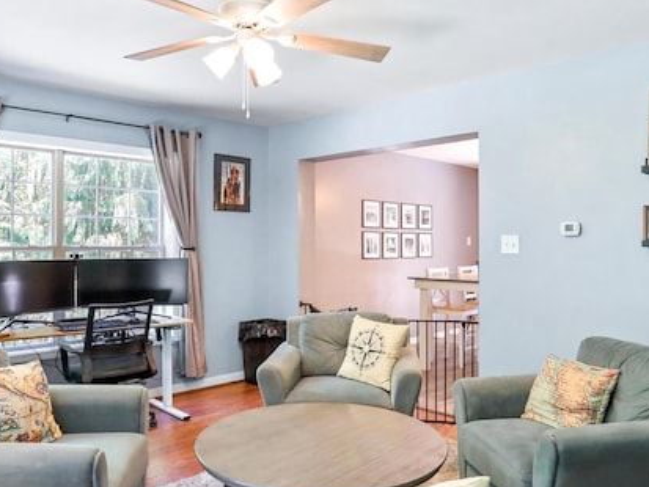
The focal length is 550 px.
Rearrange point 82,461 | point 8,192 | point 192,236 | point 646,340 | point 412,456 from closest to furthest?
point 82,461 → point 412,456 → point 646,340 → point 8,192 → point 192,236

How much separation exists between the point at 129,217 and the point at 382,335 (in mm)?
2521

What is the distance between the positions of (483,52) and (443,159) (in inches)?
184

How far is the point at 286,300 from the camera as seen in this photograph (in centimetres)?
546

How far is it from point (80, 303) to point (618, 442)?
11.8ft

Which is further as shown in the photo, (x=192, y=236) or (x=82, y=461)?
(x=192, y=236)

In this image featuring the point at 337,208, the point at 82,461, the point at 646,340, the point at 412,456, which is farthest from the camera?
the point at 337,208

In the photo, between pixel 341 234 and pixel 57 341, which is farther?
pixel 341 234

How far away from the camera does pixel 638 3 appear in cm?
279

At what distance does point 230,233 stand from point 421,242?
3.40 metres

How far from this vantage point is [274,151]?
5.61m

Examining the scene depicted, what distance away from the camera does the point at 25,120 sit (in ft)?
13.3

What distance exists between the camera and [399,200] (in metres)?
7.45

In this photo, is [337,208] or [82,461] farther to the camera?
[337,208]

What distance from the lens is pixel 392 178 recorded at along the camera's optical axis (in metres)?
7.34

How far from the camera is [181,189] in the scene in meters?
4.86

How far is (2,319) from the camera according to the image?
3.87m

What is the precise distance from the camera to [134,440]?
7.96 ft

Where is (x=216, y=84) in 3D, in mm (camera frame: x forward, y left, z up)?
(4044, 801, 1171)

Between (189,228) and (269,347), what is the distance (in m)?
1.36

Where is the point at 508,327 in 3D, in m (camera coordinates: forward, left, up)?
(3.89, -1.28, -0.59)

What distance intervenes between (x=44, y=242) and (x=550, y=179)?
379 cm

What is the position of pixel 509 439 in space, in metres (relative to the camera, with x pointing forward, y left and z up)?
(2.48, -0.83, -0.87)
